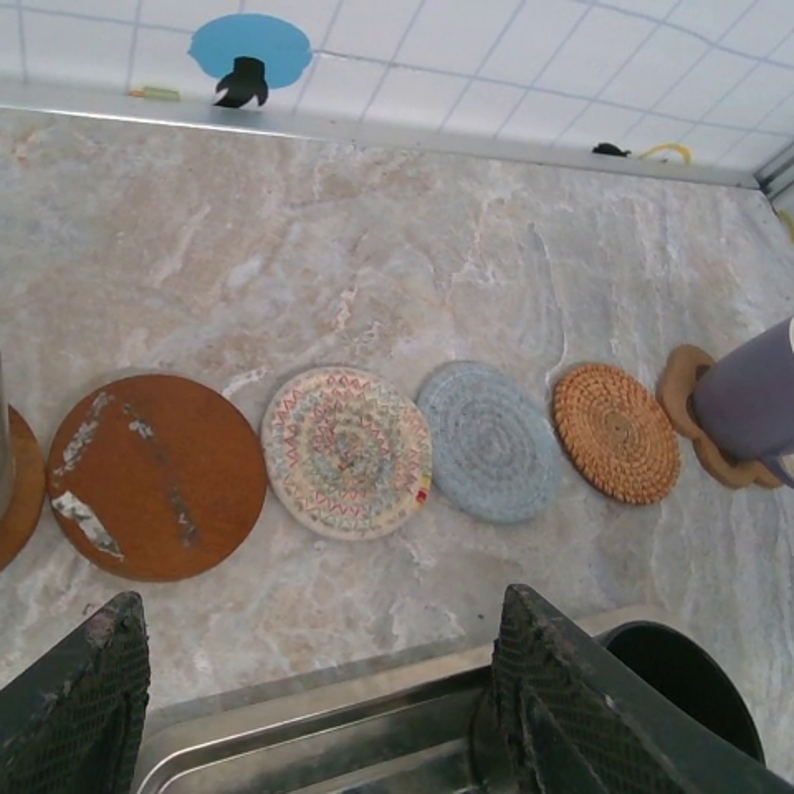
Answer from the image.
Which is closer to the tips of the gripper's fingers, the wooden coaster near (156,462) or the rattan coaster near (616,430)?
The wooden coaster.
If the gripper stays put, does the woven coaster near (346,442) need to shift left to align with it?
Yes.
